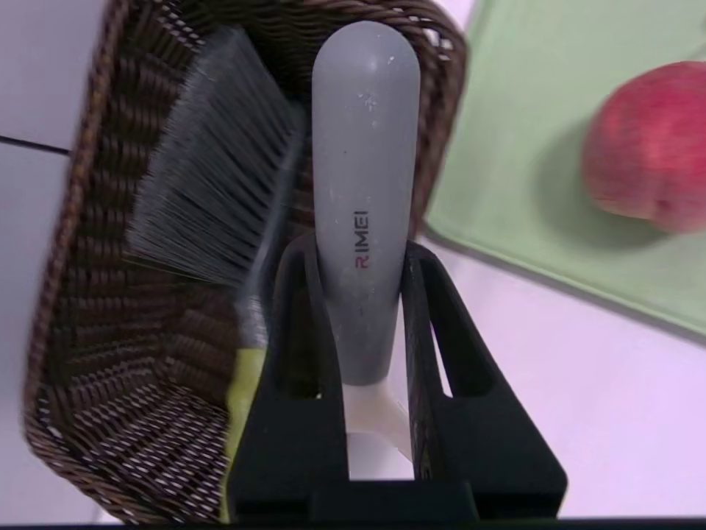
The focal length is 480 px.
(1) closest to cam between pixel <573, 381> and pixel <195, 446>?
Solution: pixel <573, 381>
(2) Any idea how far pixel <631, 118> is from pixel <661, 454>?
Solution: about 17.8 centimetres
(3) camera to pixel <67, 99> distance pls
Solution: about 25.4 centimetres
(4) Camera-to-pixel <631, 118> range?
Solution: about 20.1 centimetres
